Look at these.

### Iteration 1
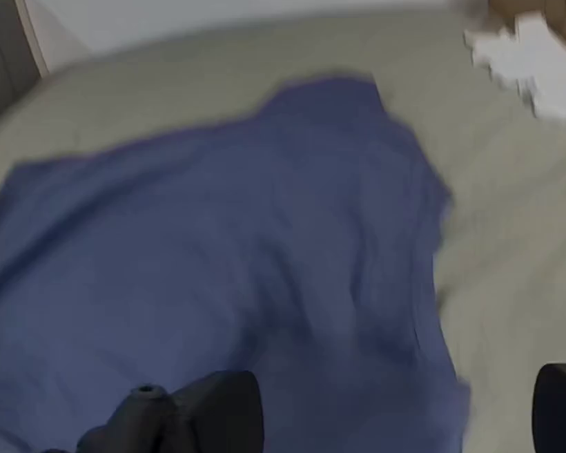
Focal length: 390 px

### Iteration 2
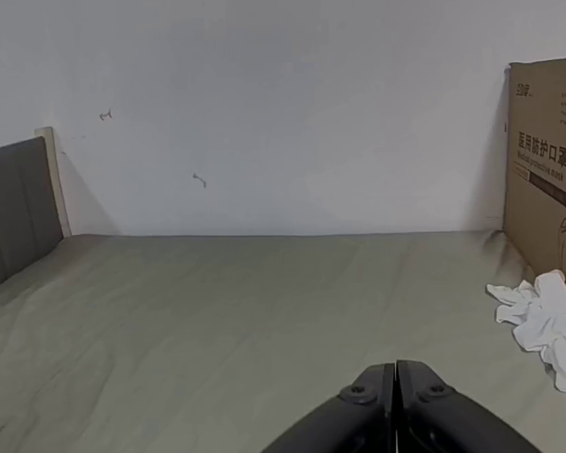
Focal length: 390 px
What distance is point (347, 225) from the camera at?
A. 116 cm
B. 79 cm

A.

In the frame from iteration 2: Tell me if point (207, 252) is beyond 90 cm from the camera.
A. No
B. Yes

B.

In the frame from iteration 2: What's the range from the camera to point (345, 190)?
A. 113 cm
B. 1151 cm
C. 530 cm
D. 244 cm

A.

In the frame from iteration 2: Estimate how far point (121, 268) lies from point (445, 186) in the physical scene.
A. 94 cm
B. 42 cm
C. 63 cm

A.

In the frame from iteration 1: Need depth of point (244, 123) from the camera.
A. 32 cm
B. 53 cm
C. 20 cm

B.

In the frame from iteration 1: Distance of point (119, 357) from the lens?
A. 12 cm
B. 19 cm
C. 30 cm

C.

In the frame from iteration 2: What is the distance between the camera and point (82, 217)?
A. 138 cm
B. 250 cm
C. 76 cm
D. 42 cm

A.

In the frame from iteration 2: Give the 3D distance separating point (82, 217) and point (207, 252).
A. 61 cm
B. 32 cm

A.

